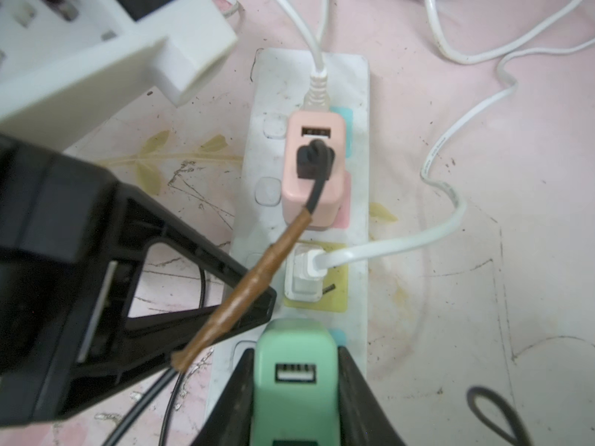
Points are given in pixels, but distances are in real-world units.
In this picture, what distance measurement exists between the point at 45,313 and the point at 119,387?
3.1 centimetres

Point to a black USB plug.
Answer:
(314,160)

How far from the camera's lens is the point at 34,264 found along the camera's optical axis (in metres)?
0.060

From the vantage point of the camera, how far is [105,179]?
0.218 ft

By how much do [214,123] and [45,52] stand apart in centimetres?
11.9

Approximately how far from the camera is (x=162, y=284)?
0.529ft

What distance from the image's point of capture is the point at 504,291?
6.58 inches

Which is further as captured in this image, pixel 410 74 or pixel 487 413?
pixel 410 74

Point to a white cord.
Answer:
(315, 42)

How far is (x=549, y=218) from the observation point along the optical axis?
0.181 m

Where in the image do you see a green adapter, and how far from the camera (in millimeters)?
(292, 344), 80 millimeters

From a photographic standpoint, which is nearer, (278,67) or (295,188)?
(295,188)

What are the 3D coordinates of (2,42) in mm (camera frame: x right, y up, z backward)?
(-88, 50, -72)

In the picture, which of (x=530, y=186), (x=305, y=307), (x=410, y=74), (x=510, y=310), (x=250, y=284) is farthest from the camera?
(x=410, y=74)

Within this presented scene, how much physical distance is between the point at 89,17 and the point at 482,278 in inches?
9.16

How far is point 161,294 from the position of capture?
0.525ft

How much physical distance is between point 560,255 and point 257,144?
216 millimetres

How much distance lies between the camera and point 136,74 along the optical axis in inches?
3.55

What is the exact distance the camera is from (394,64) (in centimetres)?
21.1

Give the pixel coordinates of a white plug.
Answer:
(304, 270)

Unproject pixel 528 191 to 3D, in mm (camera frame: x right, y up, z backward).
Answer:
(169, 22, -186)
